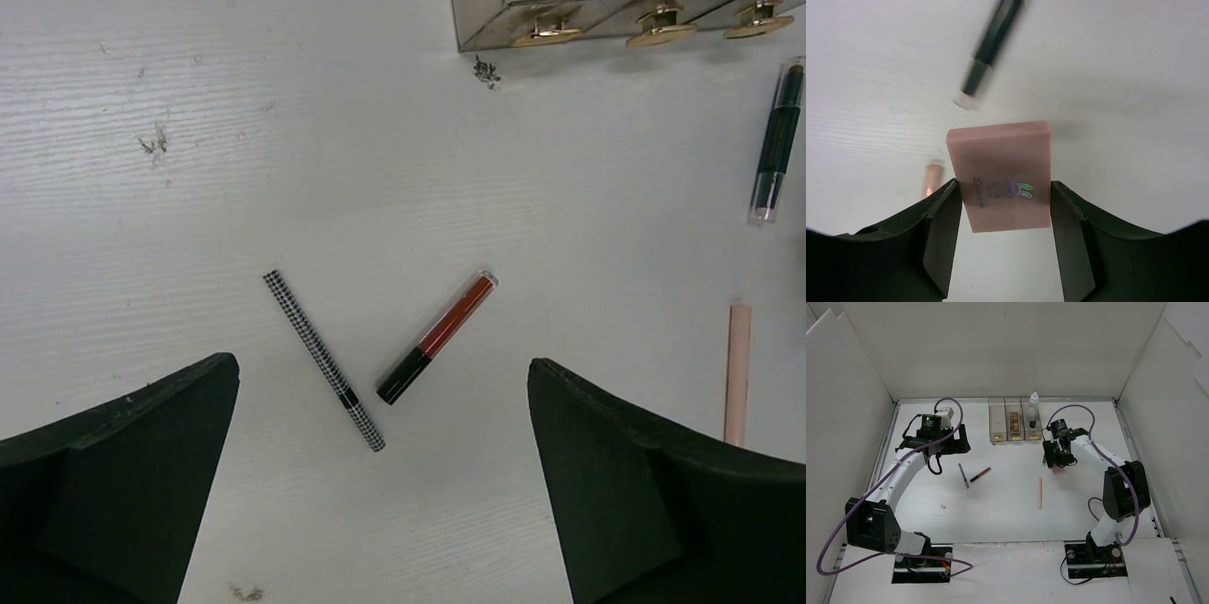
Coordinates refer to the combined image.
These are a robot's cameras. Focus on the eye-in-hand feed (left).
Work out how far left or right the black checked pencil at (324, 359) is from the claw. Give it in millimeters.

39 mm to the left

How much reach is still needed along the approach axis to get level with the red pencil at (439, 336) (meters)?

0.100 m

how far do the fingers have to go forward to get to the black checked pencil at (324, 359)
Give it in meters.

0.081 m

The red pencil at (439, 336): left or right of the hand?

right

